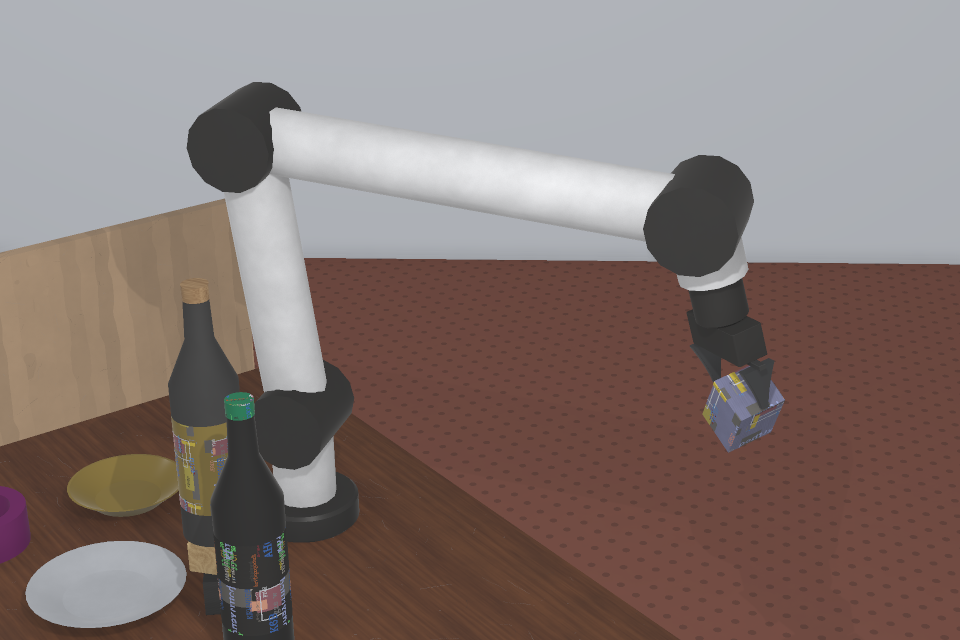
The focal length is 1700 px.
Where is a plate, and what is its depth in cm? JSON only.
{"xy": [105, 584], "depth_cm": 195.3}
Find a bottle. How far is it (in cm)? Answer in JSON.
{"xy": [199, 412], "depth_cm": 181.3}
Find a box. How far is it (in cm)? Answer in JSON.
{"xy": [740, 411], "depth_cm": 181.3}
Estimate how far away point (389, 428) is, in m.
3.694
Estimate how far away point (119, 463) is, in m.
2.185
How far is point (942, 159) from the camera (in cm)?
437.1
